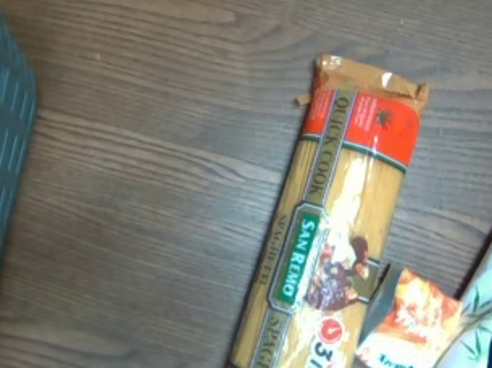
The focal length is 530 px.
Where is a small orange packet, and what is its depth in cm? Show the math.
Pixel: (408, 330)
Edge pixels: (369, 308), (444, 348)
Apparent span = √((444 - 369)² + (348 - 308)²) = 85 px
Real span ≈ 5.9 cm
Depth = focal length × real span / apparent span = 530 × 5.9 / 85 = 36.8 cm
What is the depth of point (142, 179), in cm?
42.1
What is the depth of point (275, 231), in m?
0.40
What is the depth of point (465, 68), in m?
0.44
